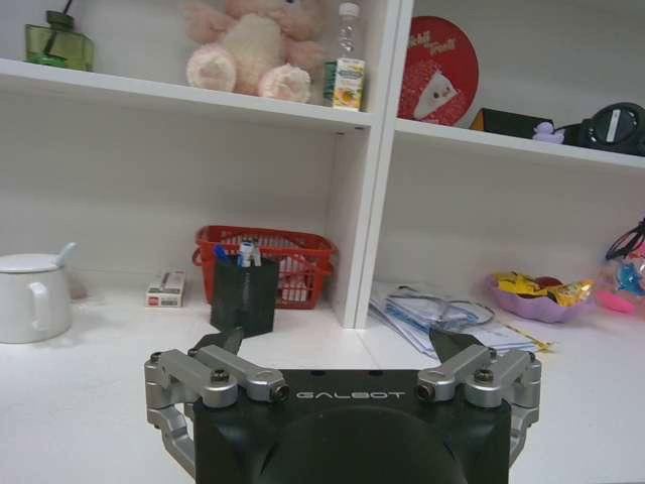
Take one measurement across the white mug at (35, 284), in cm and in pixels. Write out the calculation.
Real size: about 11.3 cm
Edges: (35, 254), (35, 341)
Apparent size = 341 - 254 = 87 px
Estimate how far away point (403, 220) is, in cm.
88.6
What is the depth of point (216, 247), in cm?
59.6
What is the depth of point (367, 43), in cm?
64.4
